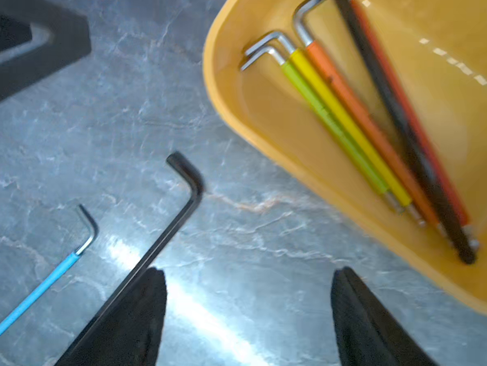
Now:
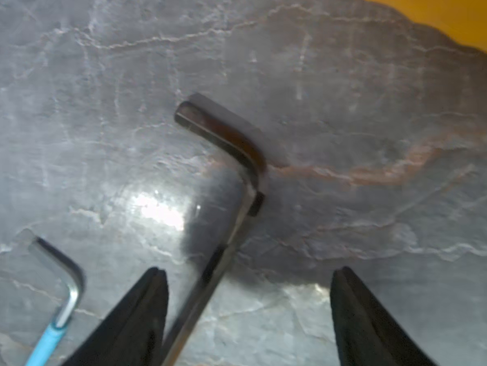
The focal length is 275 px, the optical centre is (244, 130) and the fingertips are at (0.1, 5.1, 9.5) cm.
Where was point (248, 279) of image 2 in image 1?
[181, 248]
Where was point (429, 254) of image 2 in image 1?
[268, 251]
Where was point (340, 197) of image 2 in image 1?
[232, 214]
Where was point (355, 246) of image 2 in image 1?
[235, 240]
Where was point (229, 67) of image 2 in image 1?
[196, 143]
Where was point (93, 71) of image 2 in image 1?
[134, 130]
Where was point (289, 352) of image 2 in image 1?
[194, 293]
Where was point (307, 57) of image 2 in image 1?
[230, 147]
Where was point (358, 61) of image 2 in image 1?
[250, 154]
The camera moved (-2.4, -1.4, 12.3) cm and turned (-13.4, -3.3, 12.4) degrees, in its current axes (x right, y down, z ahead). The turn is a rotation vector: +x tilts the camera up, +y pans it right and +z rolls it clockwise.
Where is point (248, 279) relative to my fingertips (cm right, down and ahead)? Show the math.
Same point in image 1: (181, 248)
Lens distortion: small
With the camera's turn undone = (181, 248) rotated by (13.4, 3.3, -12.4) degrees = (219, 185)
Shift in y = 185 - 279 = -94 px
Pixels from centre = 185 - 130 = 55 px
Depth = (focal length × move down - pixels from centre × move ahead) / shift = (275 × (-1.4) - 55 × 12.3) / (-94) = (-385 - 676.5) / (-94) = -1061.5 / (-94) = 11.3 cm
Right of the camera ≈ 0.2 cm
Down from the camera ≈ 5.7 cm
From the fingertips = (right, down, depth) - fingertips = (0.2, 5.7, 11.3) - (0.1, 5.1, 9.5) = (0.1, 0.6, 1.8) cm
Would closing now pinch that exact spot? maybe
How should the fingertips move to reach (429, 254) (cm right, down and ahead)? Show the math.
Same point in image 1: (268, 251)
Lens distortion: small
With the camera's turn undone = (268, 251) rotated by (13.4, 3.3, -12.4) degrees = (299, 172)
Shift in x = 299 - 429 = -130 px
Pixels from centre = 299 - 244 = 55 px
Depth = (focal length × move right - pixels from centre × move ahead) / shift = (275 × (-2.4) - 55 × 12.3) / (-130) = (-660 - 676.5) / (-130) = -1336.5 / (-130) = 10.3 cm
Right of the camera ≈ 6.9 cm
Down from the camera ≈ 4.3 cm
From the fingertips = (right, down, depth) - fingertips = (6.9, 4.3, 10.3) - (0.1, 5.1, 9.5) = (6.8, -0.8, 0.8) cm
Would closing now pinch that exact spot? no
